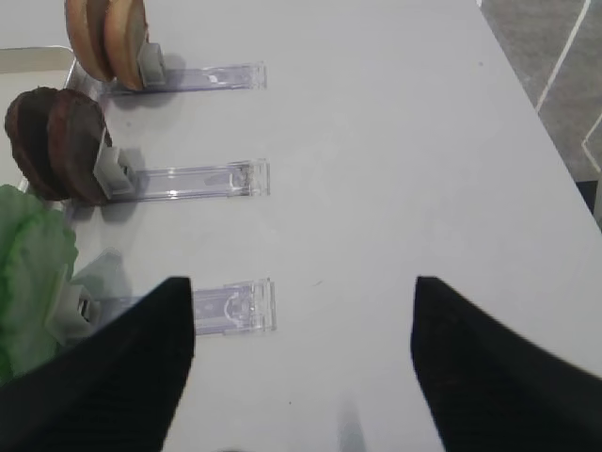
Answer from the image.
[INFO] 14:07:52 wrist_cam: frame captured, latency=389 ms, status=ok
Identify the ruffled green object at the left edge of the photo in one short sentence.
It looks like a piece of toy lettuce.
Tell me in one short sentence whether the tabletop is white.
Yes, the tabletop is white.
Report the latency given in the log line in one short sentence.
The logged latency is 389 ms.
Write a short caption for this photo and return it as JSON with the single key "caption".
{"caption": "Toy burger ingredients lined up in clear holders along the left side of a white table"}
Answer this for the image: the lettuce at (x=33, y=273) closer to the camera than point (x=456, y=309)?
No.
